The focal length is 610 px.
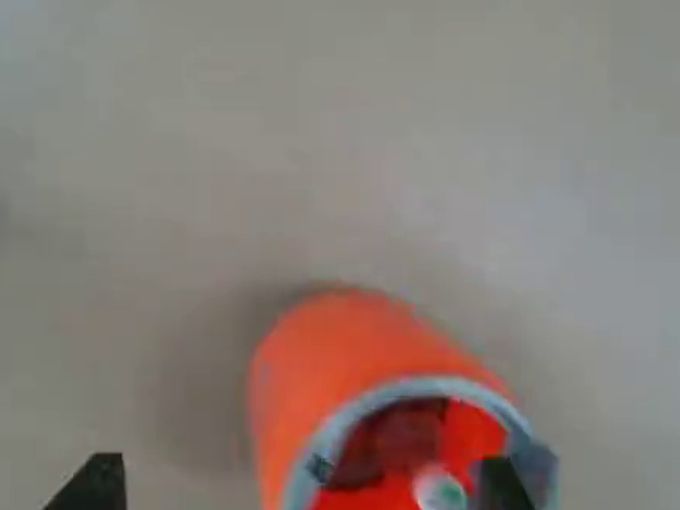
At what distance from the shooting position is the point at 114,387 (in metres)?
0.510

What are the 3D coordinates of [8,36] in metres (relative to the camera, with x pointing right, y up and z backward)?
(-0.250, 0.165, -0.455)

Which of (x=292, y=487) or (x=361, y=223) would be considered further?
(x=361, y=223)

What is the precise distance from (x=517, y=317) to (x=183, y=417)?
31.9cm

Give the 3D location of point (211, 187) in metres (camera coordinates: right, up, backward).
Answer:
(-0.106, 0.055, -0.500)

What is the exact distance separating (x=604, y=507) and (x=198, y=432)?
425mm

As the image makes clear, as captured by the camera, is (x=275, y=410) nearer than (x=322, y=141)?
Yes

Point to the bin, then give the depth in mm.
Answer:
(351,400), 339 mm

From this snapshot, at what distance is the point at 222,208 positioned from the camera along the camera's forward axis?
504mm

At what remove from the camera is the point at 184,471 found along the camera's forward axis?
1.748 feet

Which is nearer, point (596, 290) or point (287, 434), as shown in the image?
point (287, 434)

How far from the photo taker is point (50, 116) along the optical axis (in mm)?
469

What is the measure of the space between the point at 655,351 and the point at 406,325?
31.6 centimetres

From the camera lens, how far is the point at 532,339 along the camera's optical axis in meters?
0.578

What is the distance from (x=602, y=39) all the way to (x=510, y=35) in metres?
0.089

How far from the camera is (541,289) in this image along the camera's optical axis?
0.572 m

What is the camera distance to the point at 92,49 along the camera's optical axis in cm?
46.7

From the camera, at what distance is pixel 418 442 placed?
1.298 feet

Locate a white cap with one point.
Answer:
(429, 495)
